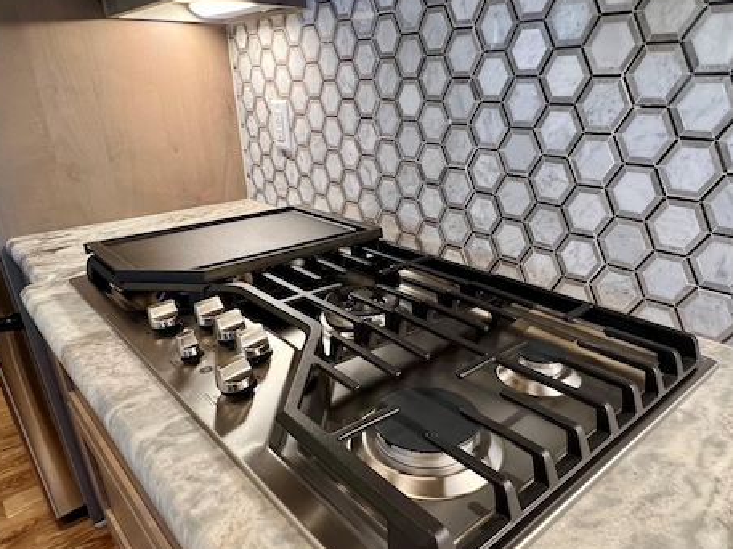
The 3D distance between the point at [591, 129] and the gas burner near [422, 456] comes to 54.4cm.
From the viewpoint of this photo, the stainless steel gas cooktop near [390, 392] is 78.7cm away.
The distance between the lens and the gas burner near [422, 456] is 62.8cm.
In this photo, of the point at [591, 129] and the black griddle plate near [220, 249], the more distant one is the black griddle plate near [220, 249].
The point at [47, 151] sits 135.1cm from the camera.
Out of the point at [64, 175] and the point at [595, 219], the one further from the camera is the point at [64, 175].
